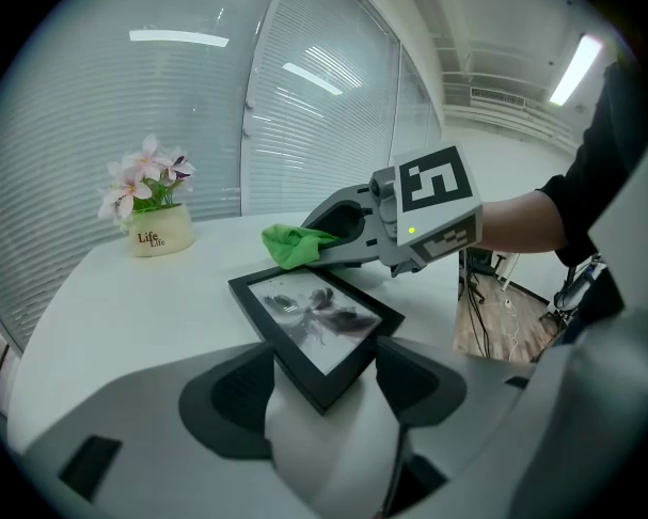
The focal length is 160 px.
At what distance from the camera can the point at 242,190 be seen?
483 millimetres

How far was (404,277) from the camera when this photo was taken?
23.4 cm

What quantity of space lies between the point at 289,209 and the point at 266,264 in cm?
48.0

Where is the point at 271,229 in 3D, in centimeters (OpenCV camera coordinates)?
(-5.9, -3.4, 17.3)

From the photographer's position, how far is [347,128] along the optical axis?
0.664m

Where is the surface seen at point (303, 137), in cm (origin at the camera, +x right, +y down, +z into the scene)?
(-8.0, -49.1, 54.6)

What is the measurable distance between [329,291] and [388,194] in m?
0.115

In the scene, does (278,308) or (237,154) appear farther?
(237,154)

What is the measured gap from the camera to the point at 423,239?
10.2cm

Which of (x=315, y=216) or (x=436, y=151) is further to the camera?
(x=315, y=216)

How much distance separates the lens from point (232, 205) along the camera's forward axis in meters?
0.486

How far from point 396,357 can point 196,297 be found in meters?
0.186

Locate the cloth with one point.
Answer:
[289,245]

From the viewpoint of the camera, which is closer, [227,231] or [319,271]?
[319,271]

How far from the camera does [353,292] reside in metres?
0.172

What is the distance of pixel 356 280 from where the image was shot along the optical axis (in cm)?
21.2

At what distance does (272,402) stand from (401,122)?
63.32 inches

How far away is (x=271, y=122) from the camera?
1.444 feet
